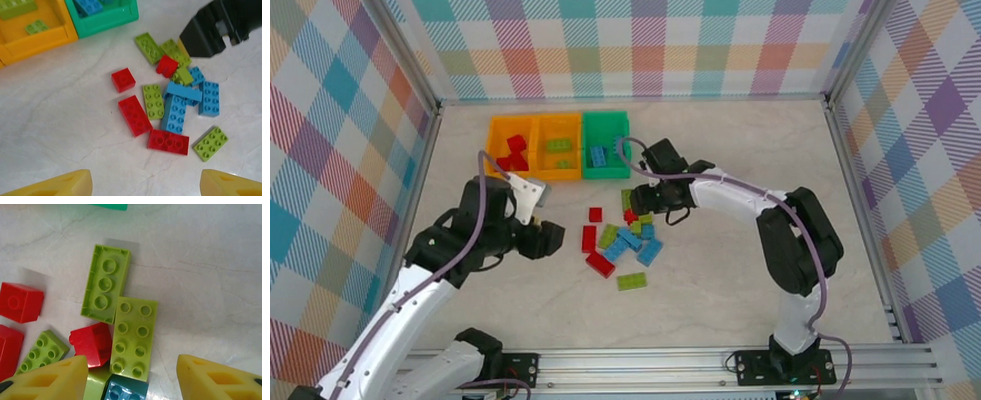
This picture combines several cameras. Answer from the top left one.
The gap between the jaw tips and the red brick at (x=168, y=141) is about 20.3 cm.
